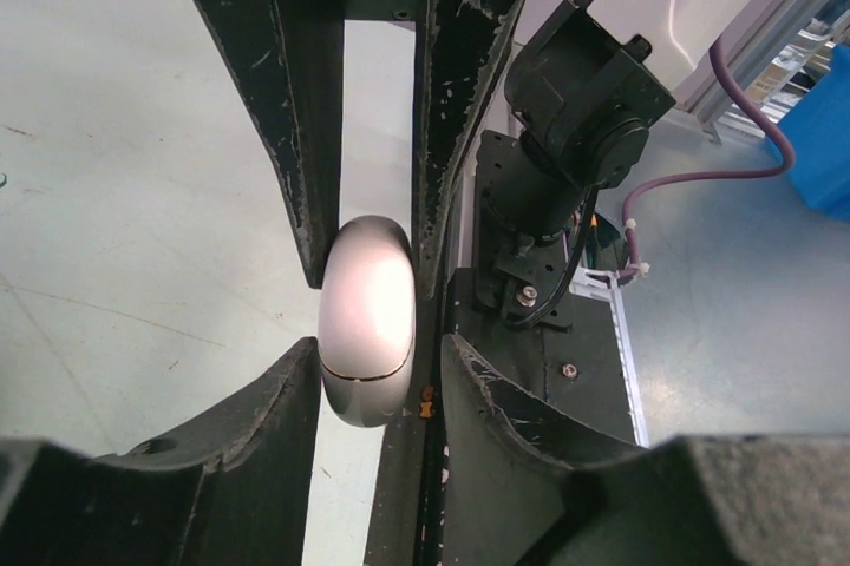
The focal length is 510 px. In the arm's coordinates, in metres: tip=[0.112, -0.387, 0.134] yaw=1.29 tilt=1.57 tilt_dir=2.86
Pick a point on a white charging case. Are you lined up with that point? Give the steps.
White charging case: at (366, 313)
Going straight down, the gripper lands at: (314, 481)
Error right in the image ≈ -0.010 m (measured in the arm's xy plane; from this camera angle, the point appears right of the landing spot)
Error up in the image ≈ -0.015 m (measured in the arm's xy plane; from this camera angle, the point appears above the landing spot)
Image right, in the arm's axes = (cos(yaw), sin(yaw)) = (cos(1.29), sin(1.29)) = (0.277, 0.961)
Image up, in the arm's axes = (-sin(yaw), cos(yaw)) = (-0.961, 0.277)
Move = error right × image right + error up × image up = -0.010 × (0.277, 0.961) + (-0.015) × (-0.961, 0.277) = (0.012, -0.014) m
New position = tip + move = (0.112, -0.387) + (0.012, -0.014) = (0.124, -0.401) m
Distance to move = √(0.012² + (-0.014)²) = 0.018 m
Lined up (within 0.02 m)? 0.018 < 0.02, so yes
